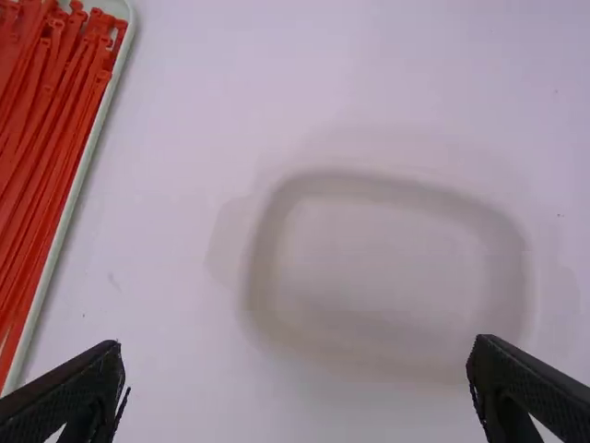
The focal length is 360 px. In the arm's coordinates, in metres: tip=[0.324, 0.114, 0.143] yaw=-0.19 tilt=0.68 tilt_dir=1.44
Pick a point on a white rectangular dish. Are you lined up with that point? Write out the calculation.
White rectangular dish: pixel (123, 14)
Spot straight below the gripper: (311, 326)
Error right in the picture ≈ -0.165 m
Error up in the picture ≈ 0.276 m
Picture right, in the arm's axes = (cos(yaw), sin(yaw)) = (cos(-0.19), sin(-0.19)) = (0.982, -0.189)
Picture up, in the arm's axes = (-sin(yaw), cos(yaw)) = (0.189, 0.982)
Move = error right × picture right + error up × picture up = -0.165 × (0.982, -0.189) + 0.276 × (0.189, 0.982) = (-0.110, 0.302) m
Target = tip + move = (0.324, 0.114) + (-0.110, 0.302) = (0.214, 0.416) m
Distance to move = √((-0.110)² + 0.302²) = 0.321 m
Lined up (within 0.02 m)? 0.321 ≥ 0.02, so no
